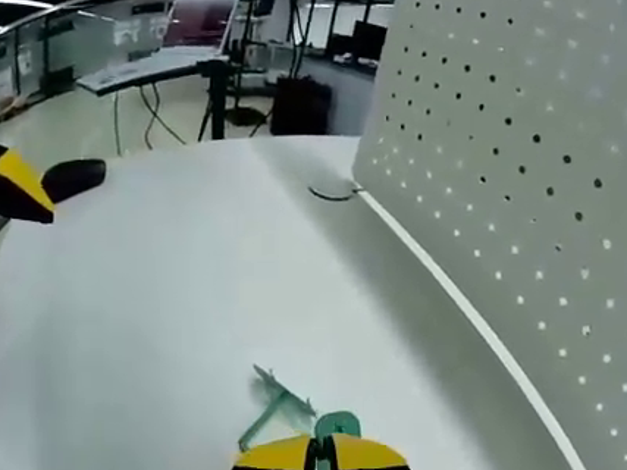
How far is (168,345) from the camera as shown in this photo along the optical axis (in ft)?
0.563

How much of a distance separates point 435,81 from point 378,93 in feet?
0.268

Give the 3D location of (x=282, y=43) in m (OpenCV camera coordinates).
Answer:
(-0.499, -3.131, 4.300)

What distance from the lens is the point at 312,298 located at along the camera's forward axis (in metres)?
0.222

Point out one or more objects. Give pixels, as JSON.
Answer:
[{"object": "lit monitor", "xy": [203, 13]}]

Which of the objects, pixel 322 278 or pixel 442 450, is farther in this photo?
pixel 322 278

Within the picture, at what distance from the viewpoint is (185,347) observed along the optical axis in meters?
0.173

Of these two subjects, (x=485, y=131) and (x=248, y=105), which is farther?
(x=248, y=105)

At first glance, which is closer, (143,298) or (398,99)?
(143,298)

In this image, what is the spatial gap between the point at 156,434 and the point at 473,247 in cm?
25.4

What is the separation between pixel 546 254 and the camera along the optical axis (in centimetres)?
16.4

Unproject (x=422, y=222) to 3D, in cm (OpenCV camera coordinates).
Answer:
(10.0, -1.4, 27.6)

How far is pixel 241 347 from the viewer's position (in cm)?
18.1

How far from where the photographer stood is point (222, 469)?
118mm

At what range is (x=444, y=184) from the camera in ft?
0.802

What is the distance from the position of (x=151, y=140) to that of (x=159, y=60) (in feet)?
7.156

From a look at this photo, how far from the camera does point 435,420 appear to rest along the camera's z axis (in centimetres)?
15.4

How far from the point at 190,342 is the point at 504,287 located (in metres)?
0.225
